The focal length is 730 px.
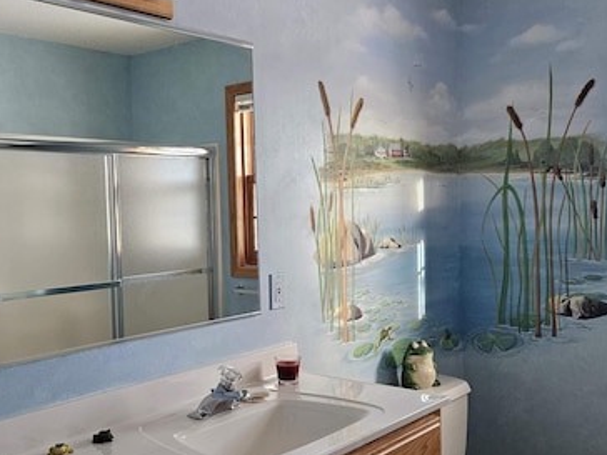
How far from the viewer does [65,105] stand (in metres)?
1.72

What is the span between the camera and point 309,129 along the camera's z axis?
246 centimetres

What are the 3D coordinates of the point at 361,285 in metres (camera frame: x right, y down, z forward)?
(0.21, 0.22, 2.69)

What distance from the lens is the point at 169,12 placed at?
6.30 feet

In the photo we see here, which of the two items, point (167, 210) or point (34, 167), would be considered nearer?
point (34, 167)

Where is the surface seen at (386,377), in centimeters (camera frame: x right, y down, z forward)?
(32, 58, 282)

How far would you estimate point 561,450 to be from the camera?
3.02 metres

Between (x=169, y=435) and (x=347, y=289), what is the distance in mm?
1076

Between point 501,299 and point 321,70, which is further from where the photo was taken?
point 501,299

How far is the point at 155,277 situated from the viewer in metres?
1.95

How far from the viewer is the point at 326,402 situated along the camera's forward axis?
1974 millimetres

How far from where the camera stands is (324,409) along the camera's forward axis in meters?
1.95

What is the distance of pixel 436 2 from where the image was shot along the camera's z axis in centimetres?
313

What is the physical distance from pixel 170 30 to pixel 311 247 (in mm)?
869

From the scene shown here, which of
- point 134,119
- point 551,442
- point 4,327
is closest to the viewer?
point 4,327

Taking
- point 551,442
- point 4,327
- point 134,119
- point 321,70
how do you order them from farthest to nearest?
point 551,442 → point 321,70 → point 134,119 → point 4,327

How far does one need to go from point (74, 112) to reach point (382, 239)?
1.40 metres

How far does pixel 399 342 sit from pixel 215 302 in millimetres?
1026

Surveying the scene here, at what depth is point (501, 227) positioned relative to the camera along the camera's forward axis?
10.3 ft

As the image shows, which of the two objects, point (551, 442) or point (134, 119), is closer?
point (134, 119)

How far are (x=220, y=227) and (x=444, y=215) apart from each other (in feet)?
4.41

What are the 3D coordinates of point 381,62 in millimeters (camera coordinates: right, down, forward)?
(291, -623, 2793)

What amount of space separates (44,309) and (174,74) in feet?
2.38
